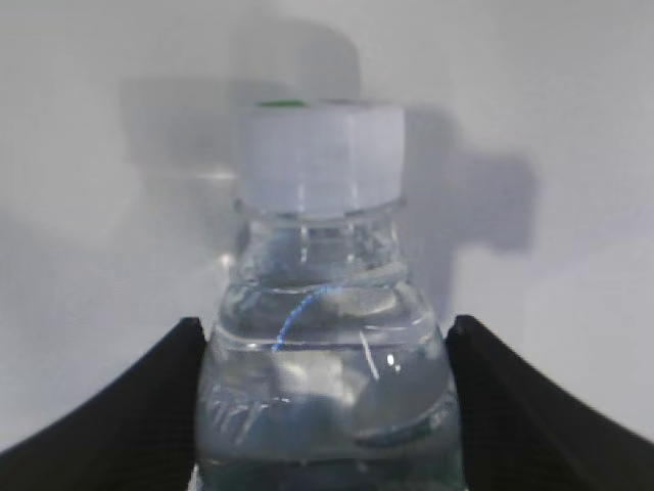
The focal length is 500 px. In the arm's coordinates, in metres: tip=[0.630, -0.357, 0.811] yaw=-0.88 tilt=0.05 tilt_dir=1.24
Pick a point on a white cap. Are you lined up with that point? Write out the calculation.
White cap: pixel (319, 153)
Where the gripper would land: (324, 331)
Gap right in the image ~ -0.001 m
Gap up in the image ~ 0.041 m
Image right, in the arm's axes = (cos(yaw), sin(yaw)) = (cos(-0.88), sin(-0.88)) = (0.637, -0.771)
Image up, in the arm's axes = (-sin(yaw), cos(yaw)) = (0.771, 0.637)
Move = gap right * image right + gap up * image up = -0.001 * (0.637, -0.771) + 0.041 * (0.771, 0.637) = (0.031, 0.027) m
New position = tip + move = (0.630, -0.357) + (0.031, 0.027) = (0.661, -0.330) m
Distance to move = sqrt(0.031**2 + 0.027**2) = 0.041 m
Lined up (within 0.02 m)? 0.041 >= 0.02, so no
